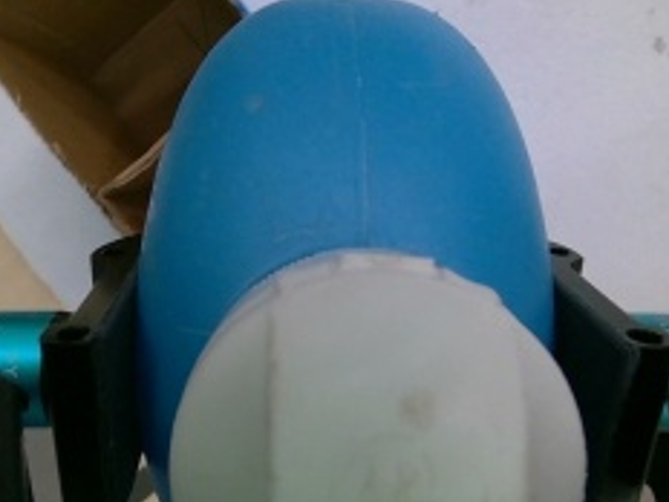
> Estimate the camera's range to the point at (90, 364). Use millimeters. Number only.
74
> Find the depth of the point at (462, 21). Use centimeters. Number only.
41.1
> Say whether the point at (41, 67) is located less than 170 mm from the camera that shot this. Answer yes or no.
No.
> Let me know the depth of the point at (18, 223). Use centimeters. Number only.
42.9
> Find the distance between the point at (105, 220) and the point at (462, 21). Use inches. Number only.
10.7
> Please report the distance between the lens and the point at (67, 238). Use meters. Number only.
0.429
